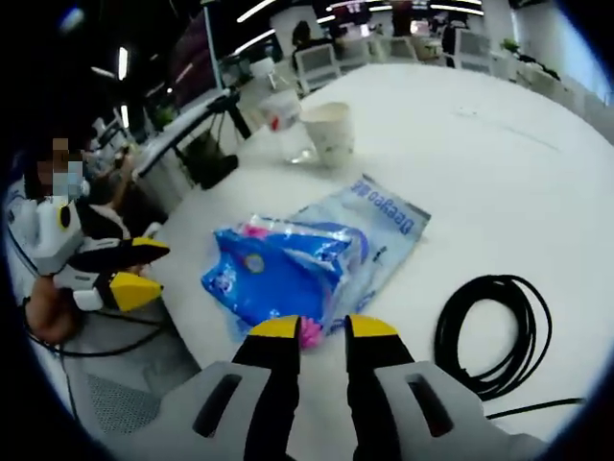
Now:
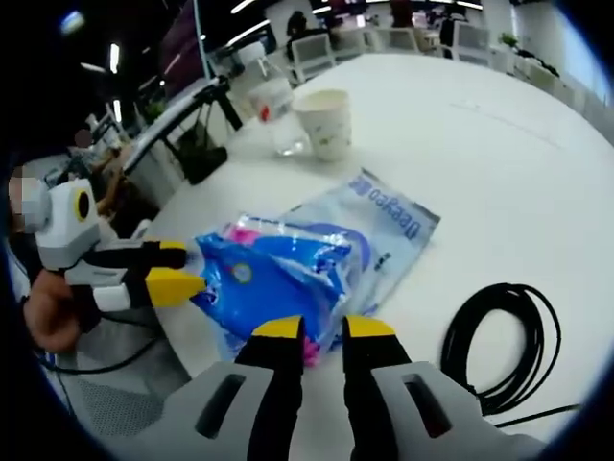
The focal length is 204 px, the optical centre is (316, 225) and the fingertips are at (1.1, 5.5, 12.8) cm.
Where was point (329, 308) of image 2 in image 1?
[332, 292]
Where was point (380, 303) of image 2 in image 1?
[377, 289]
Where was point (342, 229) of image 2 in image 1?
[343, 226]
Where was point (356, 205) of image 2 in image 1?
[356, 205]
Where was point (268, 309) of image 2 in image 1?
[277, 294]
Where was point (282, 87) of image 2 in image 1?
[290, 100]
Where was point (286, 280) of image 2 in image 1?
[294, 268]
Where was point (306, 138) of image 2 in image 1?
[313, 147]
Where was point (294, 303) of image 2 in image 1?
[300, 289]
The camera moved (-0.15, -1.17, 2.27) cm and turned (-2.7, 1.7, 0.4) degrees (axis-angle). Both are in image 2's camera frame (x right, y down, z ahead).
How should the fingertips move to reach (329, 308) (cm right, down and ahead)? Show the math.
In image 1: (332, 292)
Lens distortion: small
Without the rotation = (332, 292) rotated by (2.7, -1.7, -0.4) degrees = (326, 281)
Parallax in y = 281 - 308 = -27 px
Pixels from centre = 281 - 225 = 56 px
Depth = (focal length * move down - pixels from centre * move ahead) / parallax = (204 * (-1.17) - 56 * 2.27) / (-27) = (-238.68 - 127.12) / (-27) = -365.8 / (-27) = 13.5 cm
Right of the camera ≈ 0.9 cm
Down from the camera ≈ 5.9 cm
Offset = (right, down, depth) - fingertips = (0.9, 5.9, 13.5) - (1.1, 5.5, 12.8) = (-0.2, 0.4, 0.7) cm
Between the fingers? maybe
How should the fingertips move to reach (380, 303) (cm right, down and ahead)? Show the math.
In image 1: (377, 289)
Lens distortion: small
Without the rotation = (377, 289) rotated by (2.7, -1.7, -0.4) degrees = (370, 278)
Parallax in y = 278 - 303 = -25 px
Pixels from centre = 278 - 225 = 53 px
Depth = (focal length * move down - pixels from centre * move ahead) / parallax = (204 * (-1.17) - 53 * 2.27) / (-25) = (-238.68 - 120.31) / (-25) = -358.99 / (-25) = 14.4 cm
Right of the camera ≈ 4.9 cm
Down from the camera ≈ 6.0 cm
Offset = (right, down, depth) - fingertips = (4.9, 6.0, 14.4) - (1.1, 5.5, 12.8) = (3.8, 0.5, 1.6) cm
Between the fingers? no
